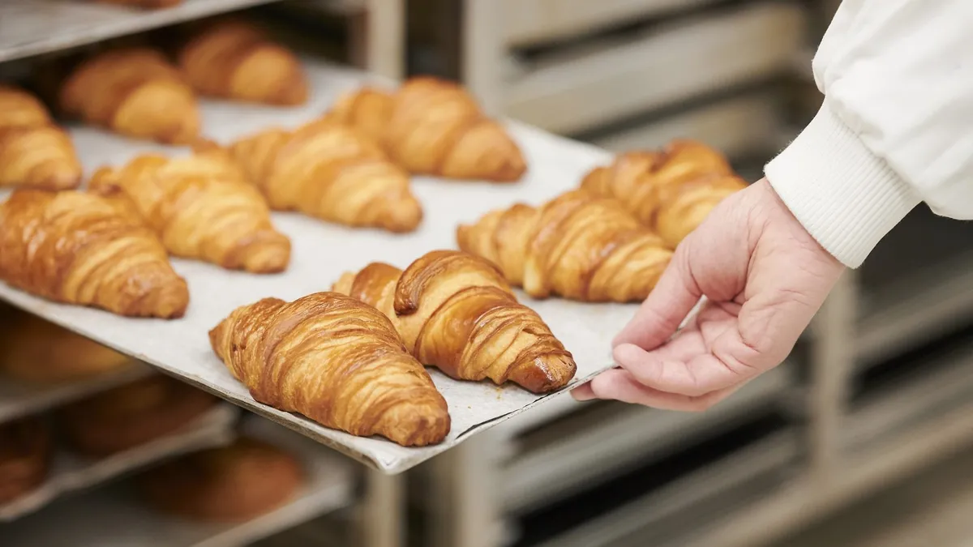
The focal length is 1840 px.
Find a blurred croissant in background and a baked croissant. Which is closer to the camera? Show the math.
Blurred croissant in background: pixel (434, 131), depth ≈ 118.1 cm
Baked croissant: pixel (464, 319), depth ≈ 94.5 cm
Compare the depths: 94.5 < 118.1
Closer to the camera: baked croissant
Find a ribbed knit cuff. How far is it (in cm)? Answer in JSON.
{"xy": [840, 189], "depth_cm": 95.7}
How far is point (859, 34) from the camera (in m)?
0.936
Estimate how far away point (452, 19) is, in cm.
138.0
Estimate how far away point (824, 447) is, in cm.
173.7
